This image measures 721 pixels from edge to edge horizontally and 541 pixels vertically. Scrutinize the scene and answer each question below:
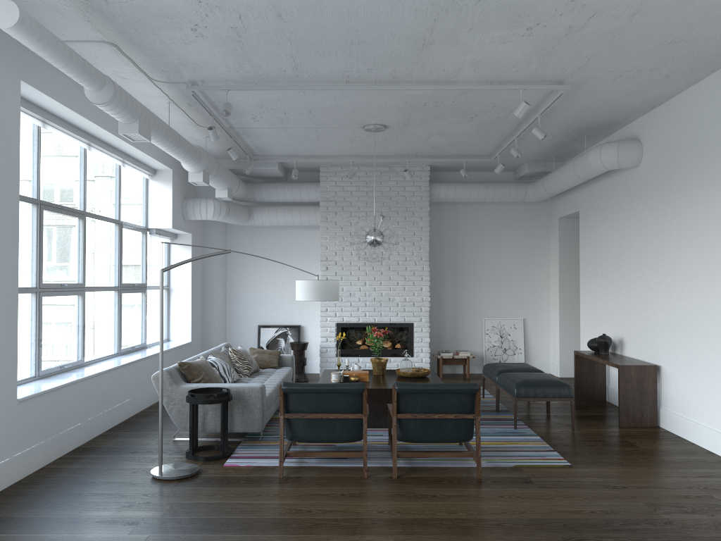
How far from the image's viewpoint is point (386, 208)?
942 cm

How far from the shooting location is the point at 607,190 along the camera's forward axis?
7.65 meters

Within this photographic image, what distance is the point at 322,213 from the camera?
9.42 meters

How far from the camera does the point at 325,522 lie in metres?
3.75

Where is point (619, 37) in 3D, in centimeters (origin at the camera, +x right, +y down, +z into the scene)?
(188, -170, 455)

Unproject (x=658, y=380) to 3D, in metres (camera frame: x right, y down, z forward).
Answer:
(3.01, 1.11, 6.31)

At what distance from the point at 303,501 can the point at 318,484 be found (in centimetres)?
35

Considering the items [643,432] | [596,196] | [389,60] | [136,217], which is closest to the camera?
[389,60]

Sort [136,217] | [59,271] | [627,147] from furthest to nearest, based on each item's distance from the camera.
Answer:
[136,217] → [59,271] → [627,147]

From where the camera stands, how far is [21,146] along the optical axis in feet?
97.8

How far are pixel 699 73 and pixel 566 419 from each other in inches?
140

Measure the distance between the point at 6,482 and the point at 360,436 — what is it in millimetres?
2522

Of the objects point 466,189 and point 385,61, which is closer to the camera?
point 385,61

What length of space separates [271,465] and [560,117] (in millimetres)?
4665

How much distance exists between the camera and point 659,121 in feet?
20.6

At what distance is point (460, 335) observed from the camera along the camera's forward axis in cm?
997

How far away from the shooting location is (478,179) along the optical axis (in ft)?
32.9

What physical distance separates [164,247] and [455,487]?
34.6 metres

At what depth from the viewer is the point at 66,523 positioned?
3.73 m

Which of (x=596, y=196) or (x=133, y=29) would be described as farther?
(x=596, y=196)

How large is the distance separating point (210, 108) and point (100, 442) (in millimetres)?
3394

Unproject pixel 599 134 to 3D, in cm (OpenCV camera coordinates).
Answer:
(288, -163, 752)

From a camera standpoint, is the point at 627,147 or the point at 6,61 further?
the point at 627,147
